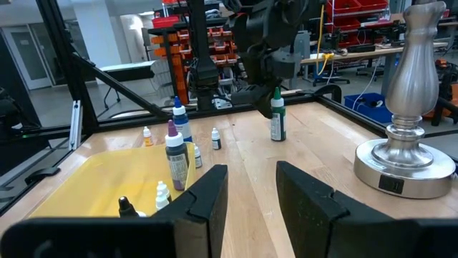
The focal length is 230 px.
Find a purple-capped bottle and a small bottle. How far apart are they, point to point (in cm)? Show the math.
Purple-capped bottle: at (175, 149), depth ~ 35.1 cm
Small bottle: at (277, 101), depth ~ 50.2 cm
Offset in the image plane ~ 20.7 cm
Depth offset = 50.2 - 35.1 = 15.1 cm
Straight-line distance = sqrt(offset in the image plane**2 + depth offset**2) = sqrt(20.7**2 + 15.1**2) = 25.6 cm
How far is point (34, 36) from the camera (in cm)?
406.3
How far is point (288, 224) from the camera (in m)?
0.090
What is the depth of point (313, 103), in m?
0.747
